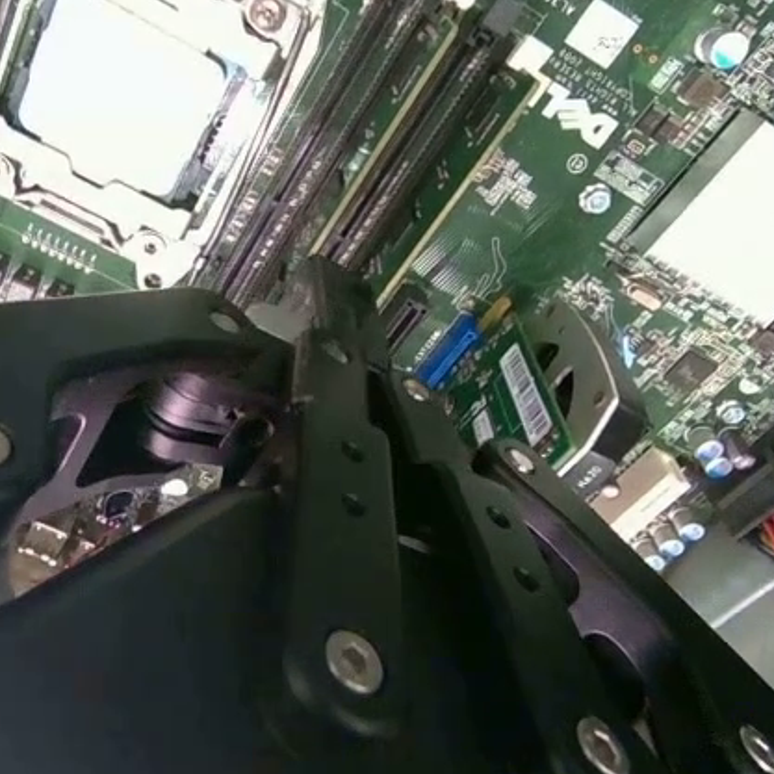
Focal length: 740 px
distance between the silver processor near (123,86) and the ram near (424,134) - 0.076 m
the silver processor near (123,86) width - 0.045 m
